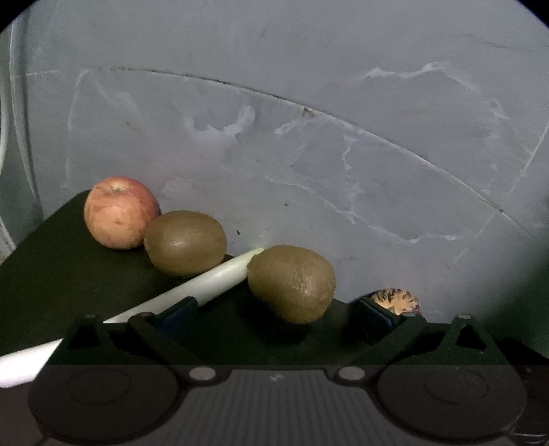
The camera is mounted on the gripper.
**To tow the red apple toward the nearer side edge of the picture, do you pull it right?**
no

**Where, left or right, would the red apple be in a left-right mirrored copy of the picture?**
right

**With y measured downward from the top of the image, whose center has the lower y number, the red apple or the small round brown rough-skinned fruit at (x=292, y=279)?**
the red apple

